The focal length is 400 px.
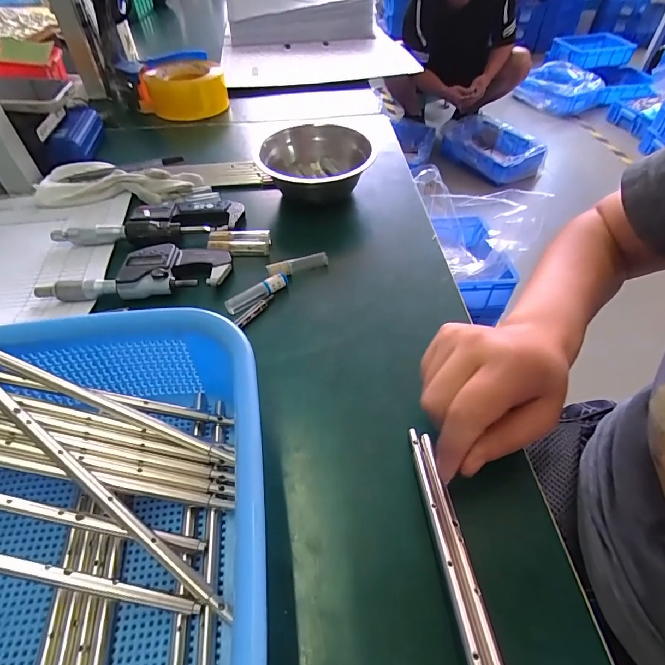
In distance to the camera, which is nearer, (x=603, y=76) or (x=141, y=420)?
(x=141, y=420)

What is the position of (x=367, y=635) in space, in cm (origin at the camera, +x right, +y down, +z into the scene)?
(1.8, 15.2, 20.2)

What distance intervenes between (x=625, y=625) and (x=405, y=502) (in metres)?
0.184

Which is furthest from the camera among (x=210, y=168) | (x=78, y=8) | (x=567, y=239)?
(x=78, y=8)

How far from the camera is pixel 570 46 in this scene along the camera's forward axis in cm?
203.2

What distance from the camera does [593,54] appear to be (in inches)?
77.54

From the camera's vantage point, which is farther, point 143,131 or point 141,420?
point 143,131

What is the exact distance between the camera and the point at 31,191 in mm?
443

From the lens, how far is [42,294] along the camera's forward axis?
34.3 centimetres

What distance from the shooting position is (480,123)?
1.784 metres

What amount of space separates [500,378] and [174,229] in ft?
1.090

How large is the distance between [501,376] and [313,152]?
1.221 feet

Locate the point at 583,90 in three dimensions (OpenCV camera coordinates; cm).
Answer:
(118.0, -113.9, 189.1)

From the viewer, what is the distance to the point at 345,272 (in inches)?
15.36

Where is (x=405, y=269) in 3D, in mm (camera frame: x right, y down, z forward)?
(71, -61, 386)

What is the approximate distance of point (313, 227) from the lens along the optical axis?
1.407ft

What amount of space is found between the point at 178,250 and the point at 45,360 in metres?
0.160

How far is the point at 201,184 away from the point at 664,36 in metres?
2.537

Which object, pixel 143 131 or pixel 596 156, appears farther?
pixel 596 156

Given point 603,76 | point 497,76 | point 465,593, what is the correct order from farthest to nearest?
point 603,76, point 497,76, point 465,593

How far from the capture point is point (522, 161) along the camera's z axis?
1606 millimetres

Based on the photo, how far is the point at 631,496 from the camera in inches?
11.35

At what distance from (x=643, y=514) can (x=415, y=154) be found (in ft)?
6.043
